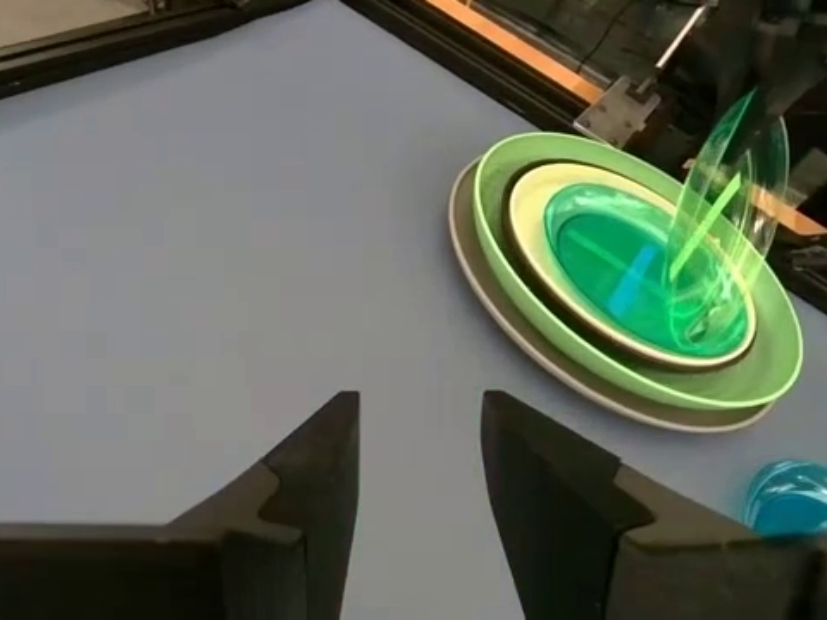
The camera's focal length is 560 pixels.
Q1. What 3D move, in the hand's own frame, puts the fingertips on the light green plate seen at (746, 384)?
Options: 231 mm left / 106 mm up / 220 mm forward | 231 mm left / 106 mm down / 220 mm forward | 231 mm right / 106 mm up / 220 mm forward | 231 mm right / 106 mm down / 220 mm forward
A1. 231 mm right / 106 mm down / 220 mm forward

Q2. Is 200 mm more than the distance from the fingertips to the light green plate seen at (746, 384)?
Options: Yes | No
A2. No

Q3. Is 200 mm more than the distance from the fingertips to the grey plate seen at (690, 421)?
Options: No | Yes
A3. No

